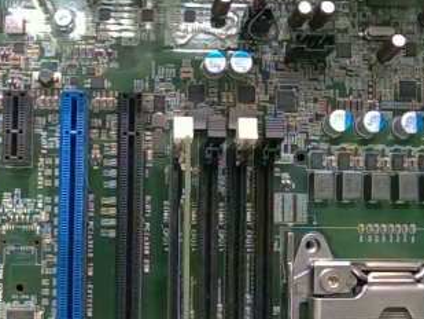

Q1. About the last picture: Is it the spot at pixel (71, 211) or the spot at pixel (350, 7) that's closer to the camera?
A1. The spot at pixel (71, 211)

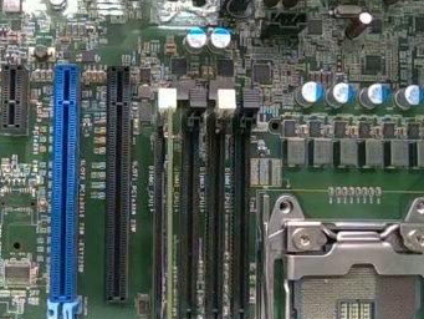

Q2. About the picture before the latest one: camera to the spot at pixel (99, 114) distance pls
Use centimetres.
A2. 20.3 cm

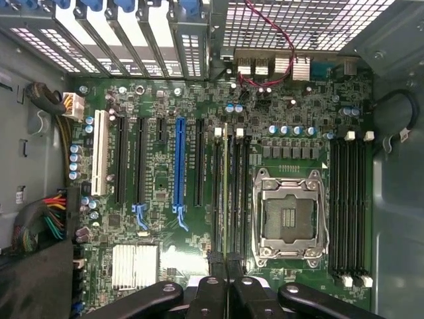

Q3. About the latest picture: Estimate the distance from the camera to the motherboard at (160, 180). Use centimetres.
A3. 28.0 cm

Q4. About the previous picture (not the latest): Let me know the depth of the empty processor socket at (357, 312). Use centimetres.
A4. 20.4 cm

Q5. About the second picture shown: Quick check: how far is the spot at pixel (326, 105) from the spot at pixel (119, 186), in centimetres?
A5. 9.1 cm

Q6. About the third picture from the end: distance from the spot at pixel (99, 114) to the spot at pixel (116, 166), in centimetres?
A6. 2.1 cm

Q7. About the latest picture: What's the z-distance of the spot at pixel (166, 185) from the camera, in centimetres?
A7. 28.0 cm

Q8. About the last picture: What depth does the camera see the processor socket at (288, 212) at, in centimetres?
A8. 27.8 cm

